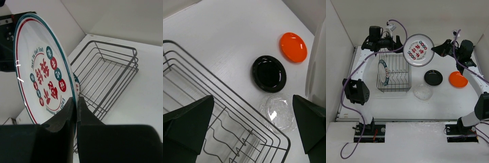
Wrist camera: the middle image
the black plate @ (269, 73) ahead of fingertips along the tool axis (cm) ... 26.9
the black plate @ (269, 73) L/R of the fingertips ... right
